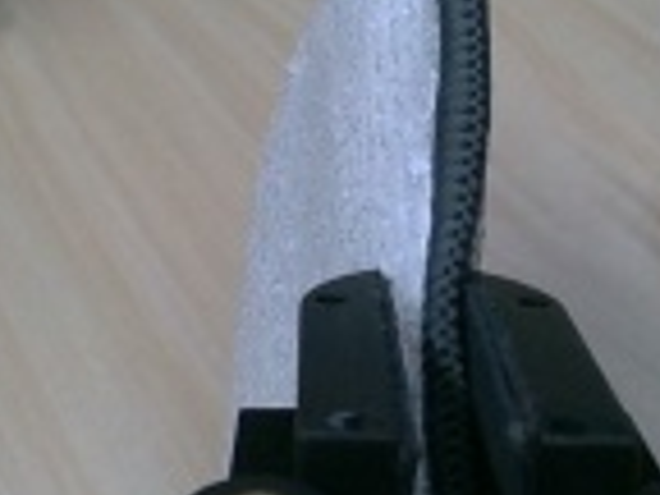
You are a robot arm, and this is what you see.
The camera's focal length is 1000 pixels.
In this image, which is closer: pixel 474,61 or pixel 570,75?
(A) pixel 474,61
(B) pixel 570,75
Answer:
A
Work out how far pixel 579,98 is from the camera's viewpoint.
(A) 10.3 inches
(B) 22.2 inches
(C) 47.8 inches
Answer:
A
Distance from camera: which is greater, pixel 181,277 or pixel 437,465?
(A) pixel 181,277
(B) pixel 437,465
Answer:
A
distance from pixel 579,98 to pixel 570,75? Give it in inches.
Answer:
0.4 inches.
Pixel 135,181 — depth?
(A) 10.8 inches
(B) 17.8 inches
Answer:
A
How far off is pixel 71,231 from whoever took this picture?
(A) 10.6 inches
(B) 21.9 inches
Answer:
A
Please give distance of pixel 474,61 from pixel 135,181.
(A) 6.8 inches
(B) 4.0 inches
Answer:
A
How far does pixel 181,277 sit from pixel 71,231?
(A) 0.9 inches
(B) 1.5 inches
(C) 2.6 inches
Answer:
B
